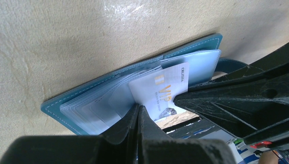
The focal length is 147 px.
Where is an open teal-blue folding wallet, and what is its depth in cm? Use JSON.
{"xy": [204, 42], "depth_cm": 12.7}
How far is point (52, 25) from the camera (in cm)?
7.6
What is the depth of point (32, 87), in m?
0.096
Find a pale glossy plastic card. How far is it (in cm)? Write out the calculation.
Position in the image: (160, 89)
Edges: (137, 103), (188, 85)
Apparent span = √((188 - 137)² + (103 - 85)²) = 54 px
Real span ≈ 5.4 cm
Depth = focal length × real span / apparent span = 147 × 5.4 / 54 = 14.7 cm
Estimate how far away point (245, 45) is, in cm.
17.2
